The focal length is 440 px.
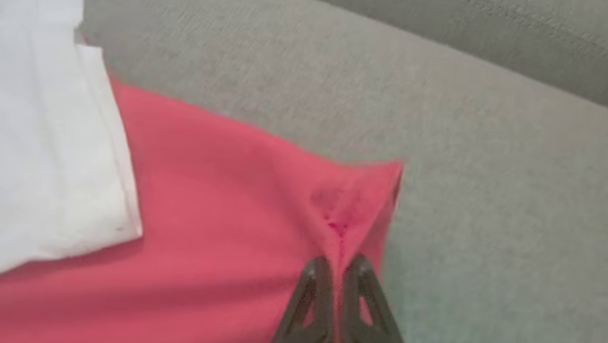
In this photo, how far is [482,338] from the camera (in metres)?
0.14

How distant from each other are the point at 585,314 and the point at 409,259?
73 mm

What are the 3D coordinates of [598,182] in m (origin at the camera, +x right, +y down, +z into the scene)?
(0.140, 0.005, 0.201)

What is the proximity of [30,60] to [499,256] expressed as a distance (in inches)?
7.09

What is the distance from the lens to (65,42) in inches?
6.34

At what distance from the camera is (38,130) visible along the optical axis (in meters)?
0.15

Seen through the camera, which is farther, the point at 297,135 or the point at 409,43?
the point at 409,43

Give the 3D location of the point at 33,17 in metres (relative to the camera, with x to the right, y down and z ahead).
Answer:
(-0.093, -0.052, 0.164)

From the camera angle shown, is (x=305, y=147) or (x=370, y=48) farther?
(x=370, y=48)

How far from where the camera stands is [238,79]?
198 millimetres

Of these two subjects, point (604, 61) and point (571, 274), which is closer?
point (571, 274)

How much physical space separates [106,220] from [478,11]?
1.107 ft

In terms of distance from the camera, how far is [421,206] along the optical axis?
0.17 m

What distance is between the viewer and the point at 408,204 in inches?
6.77

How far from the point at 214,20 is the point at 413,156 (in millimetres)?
114

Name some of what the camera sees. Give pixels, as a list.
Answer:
- garment (205,341)

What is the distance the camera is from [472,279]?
157mm

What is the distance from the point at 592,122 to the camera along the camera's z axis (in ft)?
0.75
